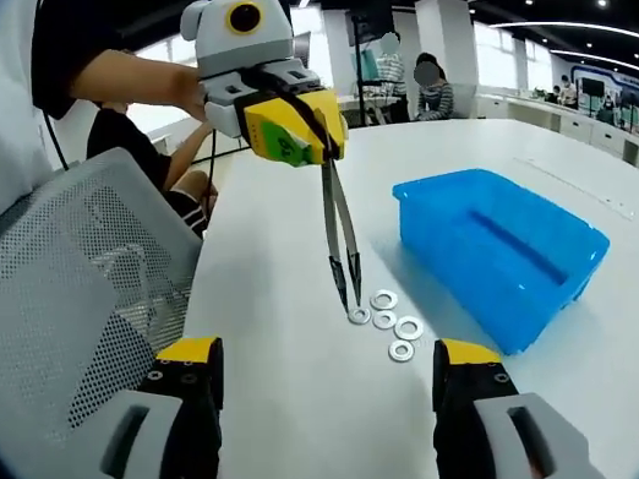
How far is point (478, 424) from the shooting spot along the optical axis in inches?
2.46

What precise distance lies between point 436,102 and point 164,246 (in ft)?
7.81

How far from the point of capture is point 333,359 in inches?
5.75

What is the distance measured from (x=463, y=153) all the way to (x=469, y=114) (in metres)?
2.16

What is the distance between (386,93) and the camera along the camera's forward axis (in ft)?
7.00

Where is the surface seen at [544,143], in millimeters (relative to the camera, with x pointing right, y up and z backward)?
(644, 266, -493)

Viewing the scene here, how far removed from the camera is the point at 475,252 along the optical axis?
0.436 ft

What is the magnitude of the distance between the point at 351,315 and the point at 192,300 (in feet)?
0.45

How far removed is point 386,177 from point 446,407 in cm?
34.2

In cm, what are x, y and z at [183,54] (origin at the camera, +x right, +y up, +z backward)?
(-242.4, 314.2, -315.9)

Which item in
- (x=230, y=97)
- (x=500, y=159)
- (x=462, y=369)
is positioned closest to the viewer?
(x=462, y=369)

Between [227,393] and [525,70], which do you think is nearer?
[227,393]

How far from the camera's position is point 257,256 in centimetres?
25.1

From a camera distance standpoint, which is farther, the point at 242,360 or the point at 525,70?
the point at 525,70

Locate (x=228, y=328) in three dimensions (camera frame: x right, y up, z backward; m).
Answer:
(-0.068, -0.067, -0.176)

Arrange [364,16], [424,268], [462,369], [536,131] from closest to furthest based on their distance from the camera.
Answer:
1. [462,369]
2. [424,268]
3. [536,131]
4. [364,16]

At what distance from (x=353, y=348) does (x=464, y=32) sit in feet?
16.05

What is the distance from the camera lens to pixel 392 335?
15.4 centimetres

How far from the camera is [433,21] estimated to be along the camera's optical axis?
8.995 feet

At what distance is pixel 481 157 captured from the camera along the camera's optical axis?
0.41m

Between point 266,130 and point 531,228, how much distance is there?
0.23 m

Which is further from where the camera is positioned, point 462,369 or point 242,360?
point 242,360

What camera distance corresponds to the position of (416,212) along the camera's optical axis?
190 mm
